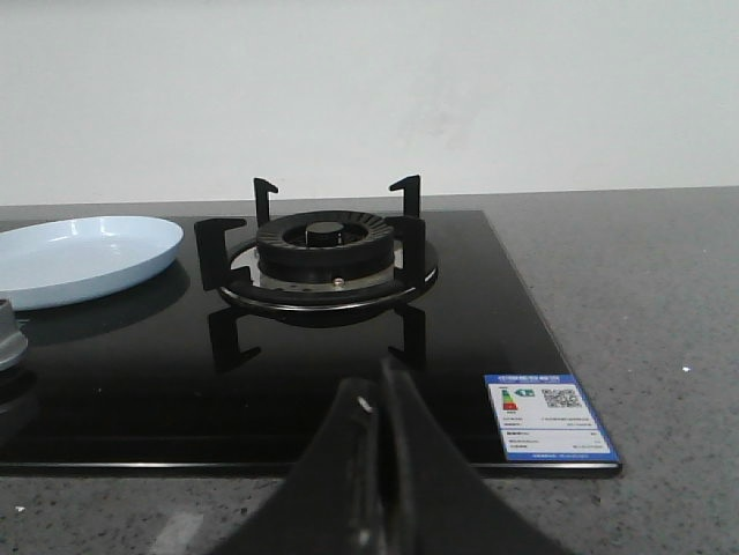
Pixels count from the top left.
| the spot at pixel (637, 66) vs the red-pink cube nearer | Not found |
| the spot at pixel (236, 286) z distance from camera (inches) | 16.1 |
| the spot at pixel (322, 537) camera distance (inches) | 2.5 |
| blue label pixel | (547, 417) |
